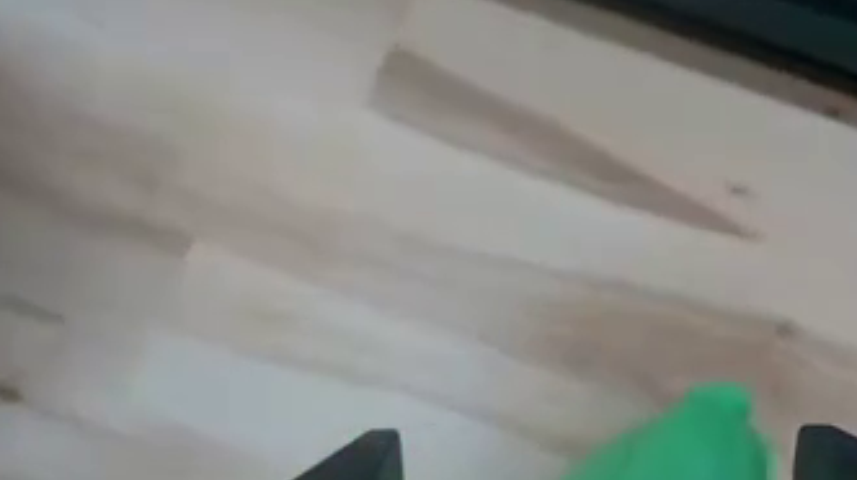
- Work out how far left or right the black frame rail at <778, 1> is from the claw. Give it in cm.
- 5.3 centimetres to the right
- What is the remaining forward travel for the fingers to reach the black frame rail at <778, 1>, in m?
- 0.126 metres
